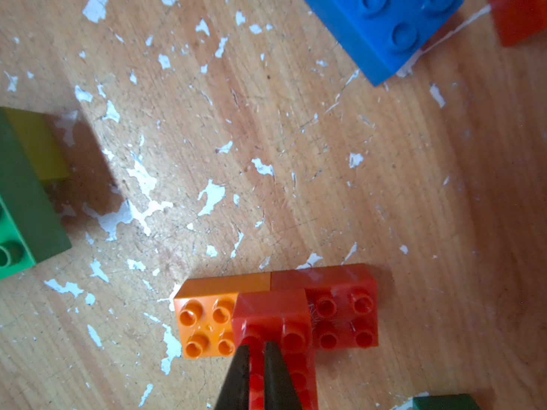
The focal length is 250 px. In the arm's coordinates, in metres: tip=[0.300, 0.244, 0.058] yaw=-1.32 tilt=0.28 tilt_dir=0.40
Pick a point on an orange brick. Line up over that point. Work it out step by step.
Orange brick: pixel (204, 300)
Going straight down, the gripper lands at: (260, 358)
Gap right in the picture ≈ -0.028 m
Gap up in the picture ≈ 0.008 m
Picture right, in the arm's axes = (cos(yaw), sin(yaw)) = (cos(-1.32), sin(-1.32)) = (0.248, -0.969)
Picture up, in the arm's axes = (-sin(yaw), cos(yaw)) = (0.969, 0.248)
Move = gap right × picture right + gap up × picture up = -0.028 × (0.248, -0.969) + 0.008 × (0.969, 0.248) = (0.001, 0.029) m
New position = tip + move = (0.300, 0.244) + (0.001, 0.029) = (0.301, 0.273) m
Length of the move = √(0.001² + 0.029²) = 0.029 m
Lined up already (within 0.02 m)? 0.029 ≥ 0.02, so no
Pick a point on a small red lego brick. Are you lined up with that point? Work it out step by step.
Small red lego brick: pixel (341, 288)
Going straight down, the gripper lands at: (260, 358)
Gap right in the picture ≈ 0.036 m
Gap up in the picture ≈ 0.017 m
Picture right, in the arm's axes = (cos(yaw), sin(yaw)) = (cos(-1.32), sin(-1.32)) = (0.248, -0.969)
Picture up, in the arm's axes = (-sin(yaw), cos(yaw)) = (0.969, 0.248)
Move = gap right × picture right + gap up × picture up = 0.036 × (0.248, -0.969) + 0.017 × (0.969, 0.248) = (0.025, -0.031) m
New position = tip + move = (0.300, 0.244) + (0.025, -0.031) = (0.325, 0.213) m
Length of the move = √(0.025² + (-0.031)²) = 0.040 m
Lined up (within 0.02 m)? 0.040 ≥ 0.02, so no
